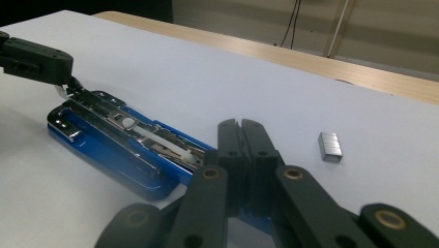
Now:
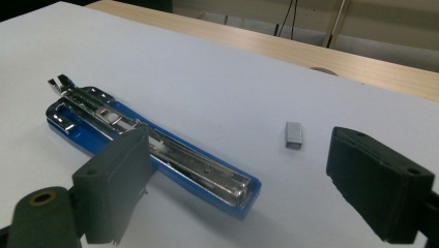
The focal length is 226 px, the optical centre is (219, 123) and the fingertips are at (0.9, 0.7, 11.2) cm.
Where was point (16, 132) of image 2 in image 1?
[9, 139]
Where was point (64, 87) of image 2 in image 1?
[71, 89]
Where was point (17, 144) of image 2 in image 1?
[9, 152]
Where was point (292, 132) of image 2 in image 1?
[328, 143]
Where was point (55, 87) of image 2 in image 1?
[61, 89]
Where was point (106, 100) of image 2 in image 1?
[117, 105]
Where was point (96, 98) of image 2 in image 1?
[108, 102]
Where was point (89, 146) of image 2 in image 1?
[97, 156]
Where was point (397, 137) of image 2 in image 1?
out of view
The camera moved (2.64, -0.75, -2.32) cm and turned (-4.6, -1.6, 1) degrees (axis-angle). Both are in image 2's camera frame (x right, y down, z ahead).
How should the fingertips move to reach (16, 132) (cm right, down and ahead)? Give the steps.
Same point in image 1: (9, 139)
Lens distortion: small
Corrected for the turn = (9, 139) rotated by (4.6, 1.6, -1) degrees = (21, 124)
Shift in y = 124 − 132 = -8 px, too small to triangulate
Depth ≈ 21.7 cm
Right of the camera ≈ -19.7 cm
Down from the camera ≈ 0.9 cm
From the fingertips = (right, down, depth) − fingertips = (-19.7, 0.9, 21.7) − (0.9, 0.7, 11.2) = (-20.6, 0.2, 10.5) cm
If I closed now, would that point be between the fingertips? no
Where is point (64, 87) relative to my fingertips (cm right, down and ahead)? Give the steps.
Same point in image 1: (71, 89)
Lens distortion: small
Corrected for the turn = (71, 89) rotated by (4.6, 1.6, -1) degrees = (77, 74)
Shift in x = 77 − 64 = 13 px
Pixels from centre = 77 − 219 = -142 px
Depth = (focal length × move right − pixels from centre × move ahead) / shift = (226 × 2.64 − (-142) × (-2.32)) / 13 = (596.64 − 329.44) / 13 = 267.2 / 13 = 20.6 cm
Right of the camera = (x − centre x) × depth / focal length = (64 − 219) × 20.6 / 226 = -14.1 cm
Down from the camera = (y − centre y) × depth / focal length = (87 − 123) × 20.6 / 226 = -3.3 cm
From the fingertips = (right, down, depth) − fingertips = (-14.1, -3.3, 20.6) − (0.9, 0.7, 11.2) = (-15.0, -4.0, 9.4) cm
If I closed now, would that point be between the fingertips? no
